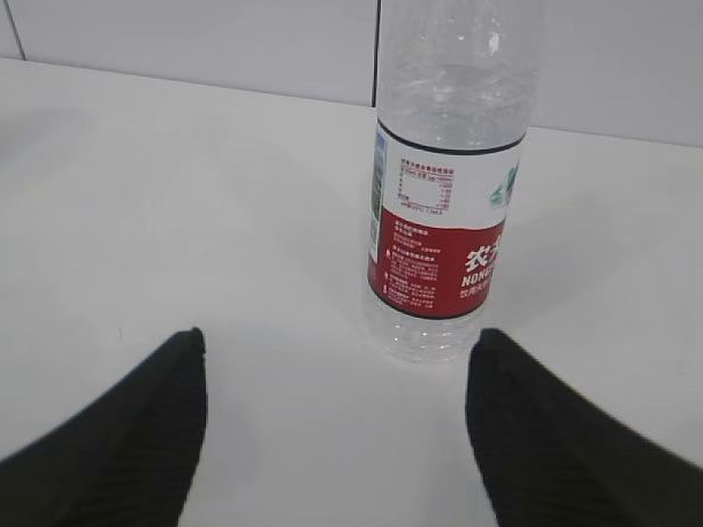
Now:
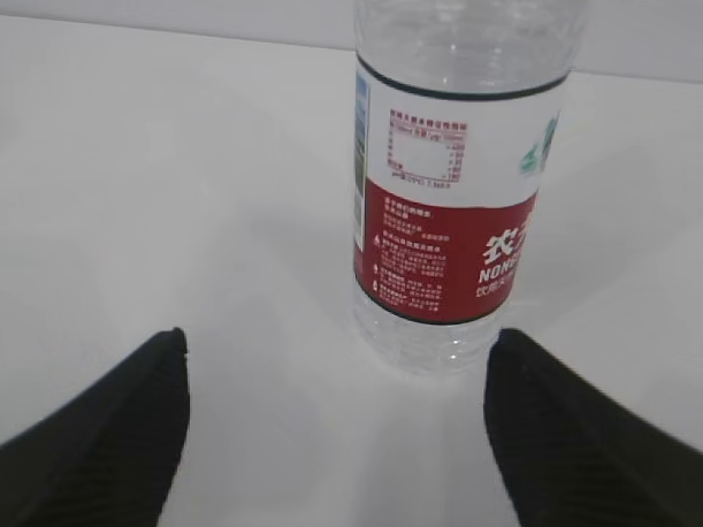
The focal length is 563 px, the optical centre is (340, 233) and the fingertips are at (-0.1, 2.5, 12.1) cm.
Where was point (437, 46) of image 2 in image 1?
[434, 117]
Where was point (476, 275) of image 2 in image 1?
[460, 280]
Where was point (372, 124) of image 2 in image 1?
[388, 168]
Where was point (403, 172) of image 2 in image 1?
[409, 202]
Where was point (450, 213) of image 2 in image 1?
[442, 232]
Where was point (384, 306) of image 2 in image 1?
[391, 305]
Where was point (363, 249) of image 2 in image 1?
[376, 260]
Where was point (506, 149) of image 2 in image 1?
[481, 187]
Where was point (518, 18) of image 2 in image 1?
[488, 101]
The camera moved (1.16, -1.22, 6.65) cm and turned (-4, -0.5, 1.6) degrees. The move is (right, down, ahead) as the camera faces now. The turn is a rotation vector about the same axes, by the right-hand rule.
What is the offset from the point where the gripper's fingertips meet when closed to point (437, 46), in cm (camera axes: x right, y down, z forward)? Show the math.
Match in image 1: (434, 117)
Lens distortion: small
Without the rotation = (434, 117) rotated by (4, 0.5, -1.6) degrees = (437, 72)
Parallax in y = 72 - 46 = 26 px
Pixels from centre = 72 - 233 = -161 px
Depth = (focal length × move down - pixels from centre × move ahead) / parallax = (563 × (-1.22) - (-161) × 6.65) / 26 = (-686.86 - (-1070.65)) / 26 = 383.79 / 26 = 14.8 cm
Right of the camera = (x - centre x) × depth / focal length = (437 - 340) × 14.8 / 563 = 2.5 cm
Down from the camera = (y - centre y) × depth / focal length = (46 - 233) × 14.8 / 563 = -4.9 cm
Offset = (right, down, depth) - fingertips = (2.5, -4.9, 14.8) - (-0.1, 2.5, 12.1) = (2.6, -7.4, 2.7) cm
Between the fingers? no
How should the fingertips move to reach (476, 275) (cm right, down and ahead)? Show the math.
Match in image 1: (460, 280)
Lens distortion: small
Without the rotation = (460, 280) rotated by (4, 0.5, -1.6) degrees = (465, 237)
Parallax in y = 237 - 275 = -38 px
Pixels from centre = 237 - 233 = 4 px
Depth = (focal length × move down - pixels from centre × move ahead) / parallax = (563 × (-1.22) - 4 × 6.65) / (-38) = (-686.86 - 26.6) / (-38) = -713.46 / (-38) = 18.8 cm
Right of the camera = (x - centre x) × depth / focal length = (476 - 340) × 18.8 / 563 = 4.5 cm
Down from the camera = (y - centre y) × depth / focal length = (275 - 233) × 18.8 / 563 = 1.4 cm
Offset = (right, down, depth) - fingertips = (4.5, 1.4, 18.8) - (-0.1, 2.5, 12.1) = (4.6, -1.1, 6.7) cm
Between the fingers? no
